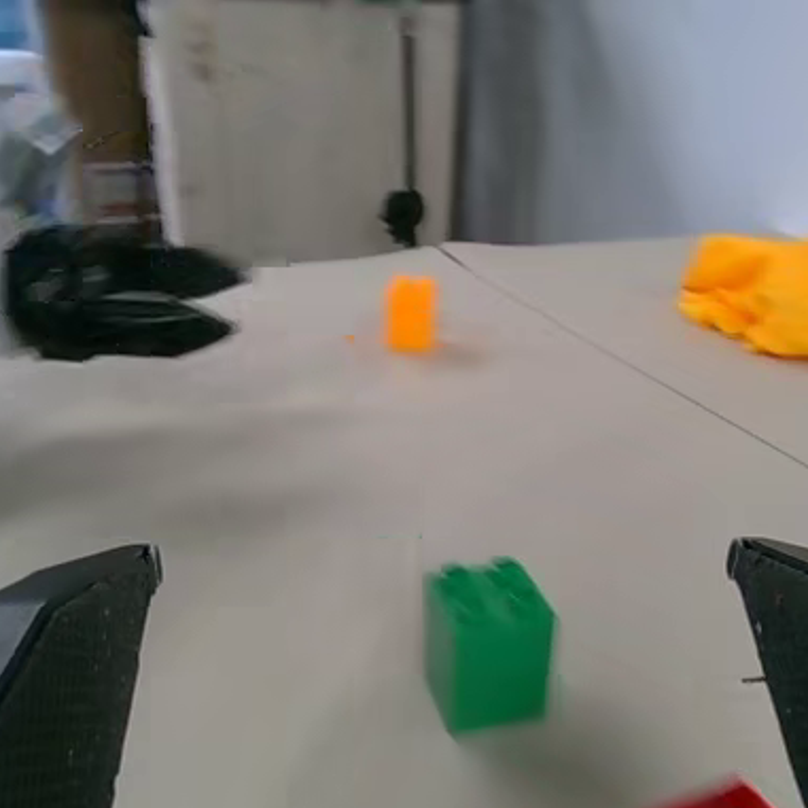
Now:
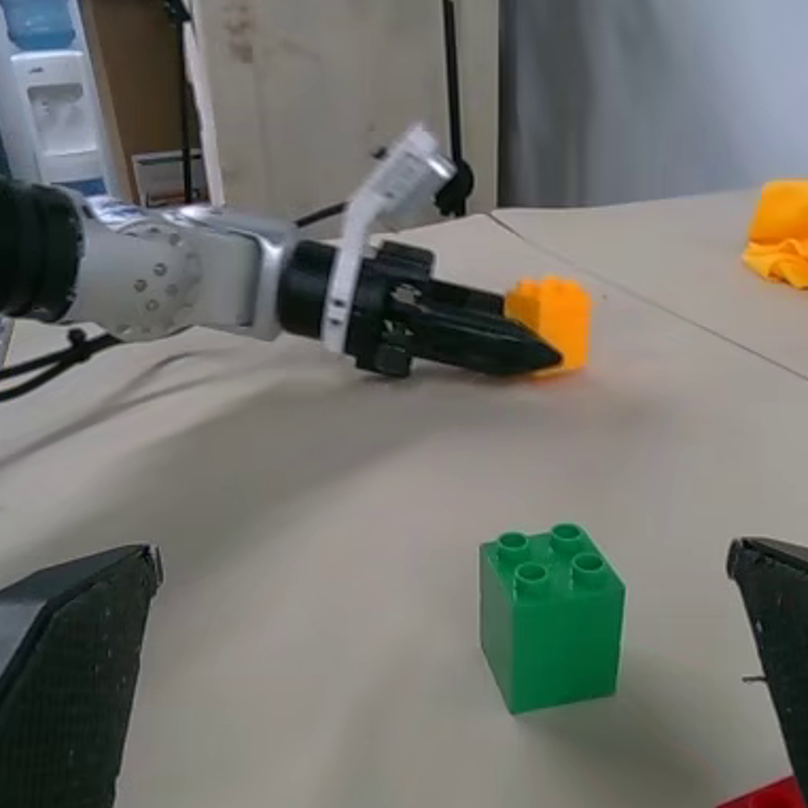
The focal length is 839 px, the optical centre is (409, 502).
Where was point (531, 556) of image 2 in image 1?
[470, 586]
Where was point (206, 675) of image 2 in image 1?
[156, 691]
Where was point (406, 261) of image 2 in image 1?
moved
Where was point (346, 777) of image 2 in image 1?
[291, 791]
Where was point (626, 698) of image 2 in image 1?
[555, 722]
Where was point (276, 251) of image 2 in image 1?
moved
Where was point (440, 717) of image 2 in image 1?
[381, 736]
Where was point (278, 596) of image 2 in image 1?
[228, 616]
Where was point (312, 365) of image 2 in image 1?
[264, 389]
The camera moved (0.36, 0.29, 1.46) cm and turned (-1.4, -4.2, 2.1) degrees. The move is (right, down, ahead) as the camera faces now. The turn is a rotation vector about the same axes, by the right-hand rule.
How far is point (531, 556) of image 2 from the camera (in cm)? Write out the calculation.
In image 1: (470, 586)
Lens distortion: small
Without the rotation = (470, 586) rotated by (1.4, 4.2, -2.1) degrees = (535, 563)
Shift in y = 563 - 556 = 7 px, too small to triangulate
Estimated depth ≈ 23.3 cm
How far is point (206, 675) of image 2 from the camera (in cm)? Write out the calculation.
In image 1: (156, 691)
Lens distortion: small
Without the rotation = (156, 691) rotated by (1.4, 4.2, -2.1) degrees = (229, 674)
Shift in x = 229 - 206 = 23 px
Pixels from centre = 229 - 409 = -180 px
Depth = (focal length * move right - pixels from centre * move ahead) / shift = (839 * 0.36 - (-180) * 1.46) / 23 = (302.04 - (-262.8)) / 23 = 564.84 / 23 = 24.6 cm
